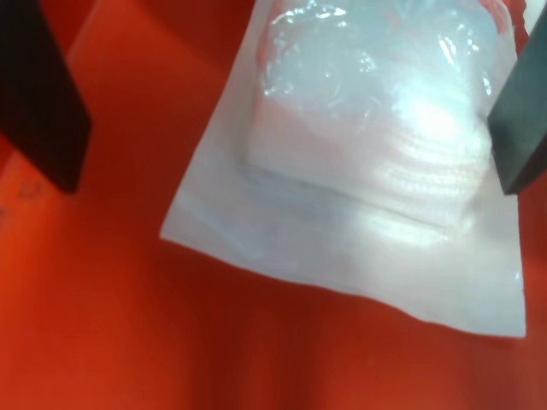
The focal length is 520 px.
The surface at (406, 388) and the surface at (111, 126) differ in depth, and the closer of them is the surface at (406, 388).
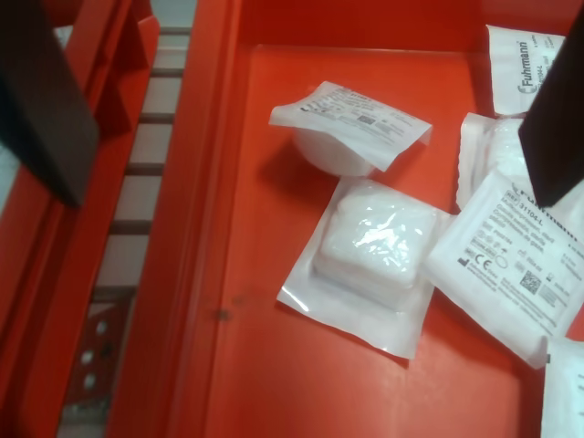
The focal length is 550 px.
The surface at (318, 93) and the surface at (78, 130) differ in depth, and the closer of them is the surface at (78, 130).
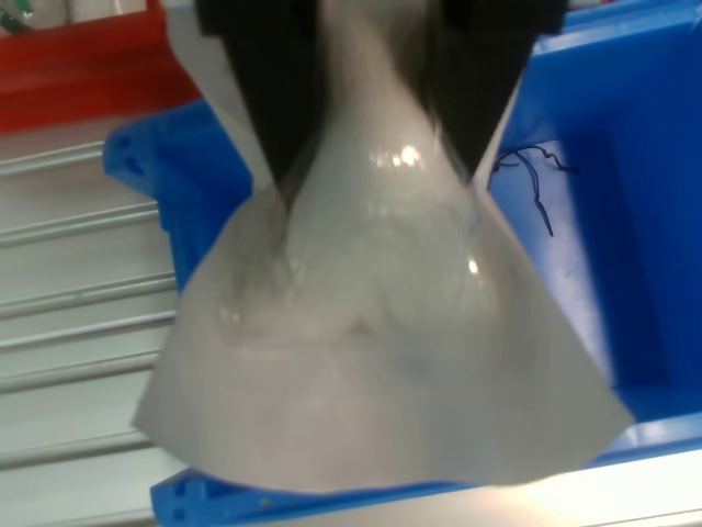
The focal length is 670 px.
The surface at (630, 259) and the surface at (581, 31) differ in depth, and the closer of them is the surface at (581, 31).
